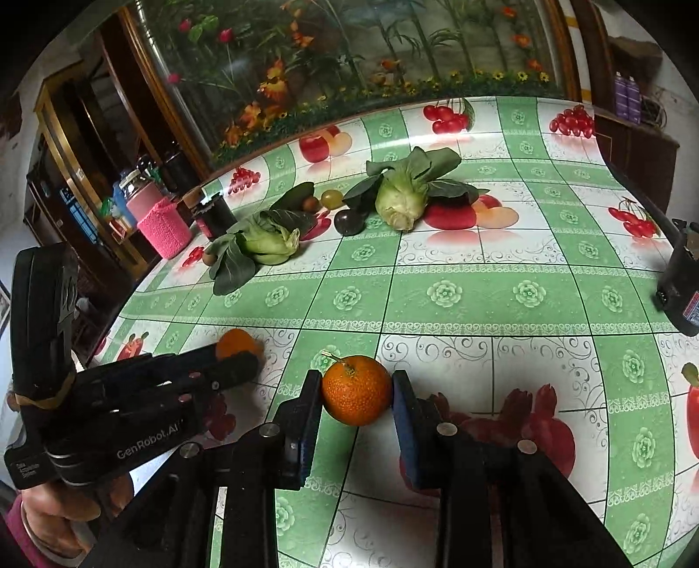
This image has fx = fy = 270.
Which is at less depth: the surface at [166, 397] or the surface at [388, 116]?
Pretty sure it's the surface at [166, 397].
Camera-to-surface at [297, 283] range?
Depth: 227 mm.
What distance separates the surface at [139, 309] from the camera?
It's roughly 341 mm from the lens.
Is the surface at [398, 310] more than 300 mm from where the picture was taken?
No
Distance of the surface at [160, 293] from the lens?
It's roughly 338 mm from the lens.
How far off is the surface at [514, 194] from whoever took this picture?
Depth: 220 mm.
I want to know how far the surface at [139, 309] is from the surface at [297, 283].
Best guess: 322 mm.
